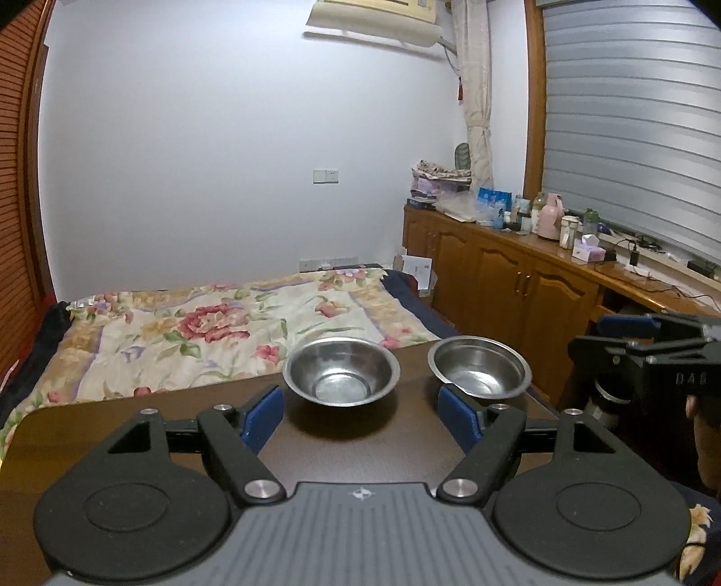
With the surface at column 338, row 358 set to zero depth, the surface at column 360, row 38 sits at 1.19 meters.
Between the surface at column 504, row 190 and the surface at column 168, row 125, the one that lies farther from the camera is the surface at column 504, row 190.
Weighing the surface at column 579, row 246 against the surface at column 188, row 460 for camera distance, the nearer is the surface at column 188, row 460.
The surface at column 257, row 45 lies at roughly 1.41 meters from the camera.
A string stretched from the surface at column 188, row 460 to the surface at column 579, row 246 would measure 1.43 meters.
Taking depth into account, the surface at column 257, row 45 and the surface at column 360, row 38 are 0.66 meters apart.
